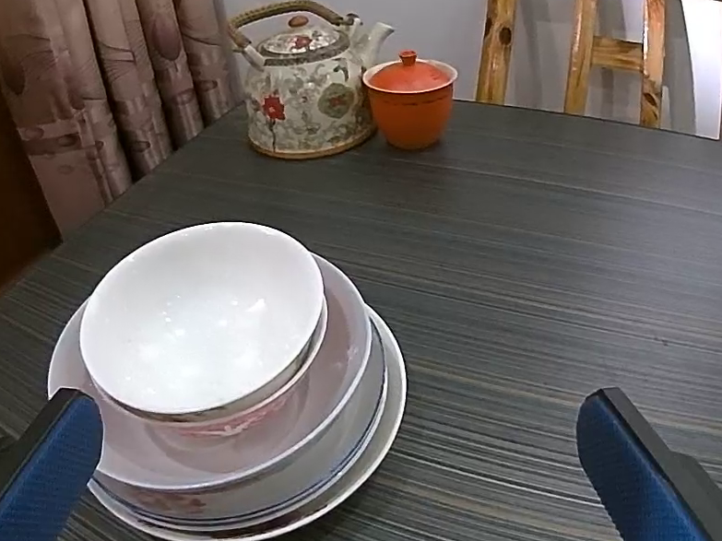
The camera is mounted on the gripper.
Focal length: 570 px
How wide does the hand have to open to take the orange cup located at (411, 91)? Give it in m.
0.077 m
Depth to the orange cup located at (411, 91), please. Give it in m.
0.492 m
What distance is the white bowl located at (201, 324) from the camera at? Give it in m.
0.260 m
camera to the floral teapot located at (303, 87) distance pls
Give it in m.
0.515 m
